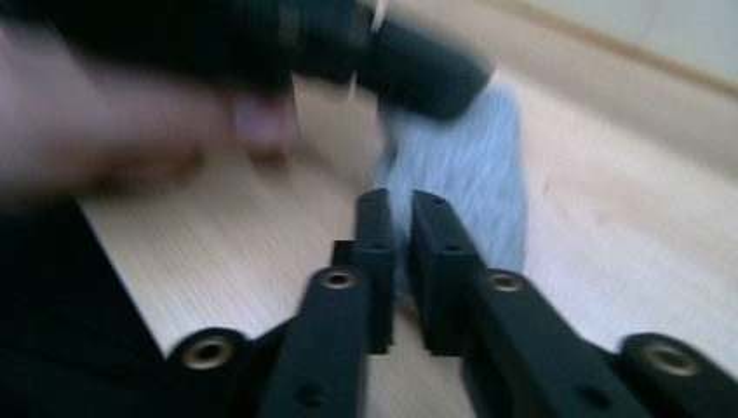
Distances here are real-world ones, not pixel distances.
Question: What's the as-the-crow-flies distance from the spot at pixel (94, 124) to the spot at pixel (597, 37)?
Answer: 20.4 centimetres or so.

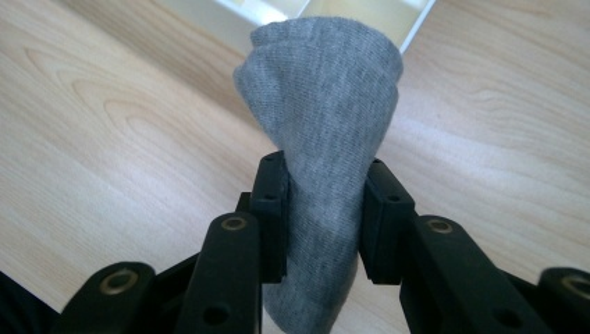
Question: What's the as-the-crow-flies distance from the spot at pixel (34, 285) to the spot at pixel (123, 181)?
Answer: 9.5 centimetres or so.

